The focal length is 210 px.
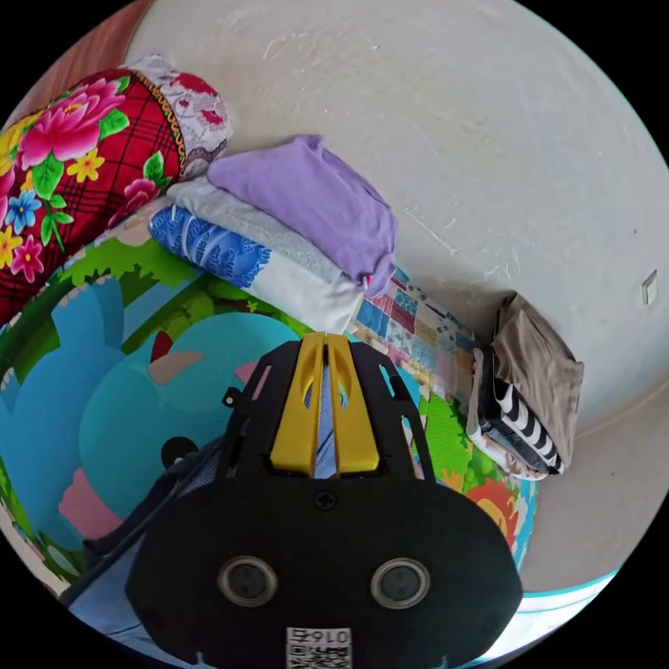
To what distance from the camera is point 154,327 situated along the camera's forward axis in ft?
0.769

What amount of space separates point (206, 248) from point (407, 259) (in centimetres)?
50.2

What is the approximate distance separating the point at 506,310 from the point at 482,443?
35.3 cm

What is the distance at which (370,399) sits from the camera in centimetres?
7.8

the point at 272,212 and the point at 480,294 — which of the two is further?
the point at 480,294

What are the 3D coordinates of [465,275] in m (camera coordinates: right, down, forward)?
(0.370, -0.164, 0.529)

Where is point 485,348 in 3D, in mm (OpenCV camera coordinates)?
(489, 43, 596)

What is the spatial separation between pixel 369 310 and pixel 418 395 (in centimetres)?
20.6

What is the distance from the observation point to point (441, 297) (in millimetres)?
608

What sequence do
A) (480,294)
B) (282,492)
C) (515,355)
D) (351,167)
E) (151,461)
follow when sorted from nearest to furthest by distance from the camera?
(282,492) < (151,461) < (515,355) < (351,167) < (480,294)

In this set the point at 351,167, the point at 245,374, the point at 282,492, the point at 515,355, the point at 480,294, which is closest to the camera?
the point at 282,492

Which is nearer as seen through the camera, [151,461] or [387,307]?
[151,461]

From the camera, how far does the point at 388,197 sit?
0.461m

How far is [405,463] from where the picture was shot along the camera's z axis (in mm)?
58

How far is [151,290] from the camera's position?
25.2 cm

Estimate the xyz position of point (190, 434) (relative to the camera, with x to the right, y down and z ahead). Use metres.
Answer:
(-0.169, 0.118, 0.202)

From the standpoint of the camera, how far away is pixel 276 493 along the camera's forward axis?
4.5 centimetres

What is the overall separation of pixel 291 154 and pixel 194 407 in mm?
445

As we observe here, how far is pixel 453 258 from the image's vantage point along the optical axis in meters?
0.509

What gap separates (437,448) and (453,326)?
15.30 inches

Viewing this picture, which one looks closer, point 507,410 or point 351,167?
point 507,410

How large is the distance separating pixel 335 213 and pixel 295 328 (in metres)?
0.194

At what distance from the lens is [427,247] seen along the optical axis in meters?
0.519
